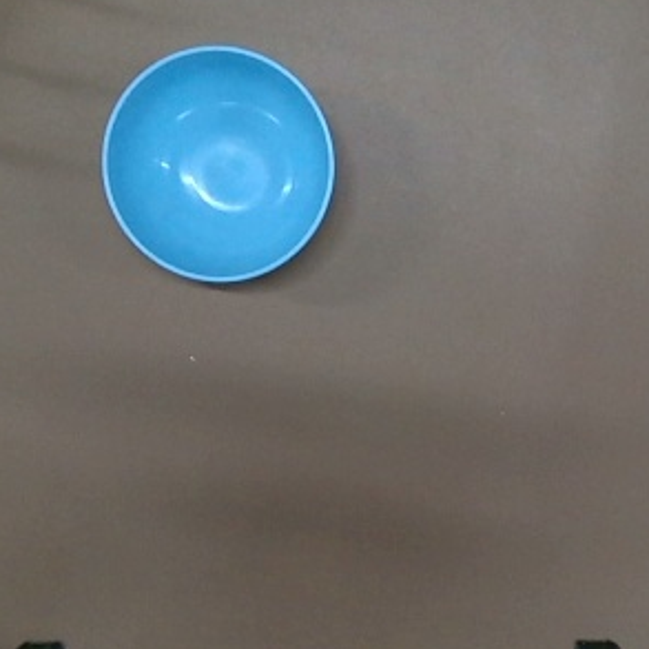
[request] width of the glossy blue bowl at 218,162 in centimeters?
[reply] 13.8 cm.
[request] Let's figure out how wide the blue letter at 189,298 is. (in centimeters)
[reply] Not visible.
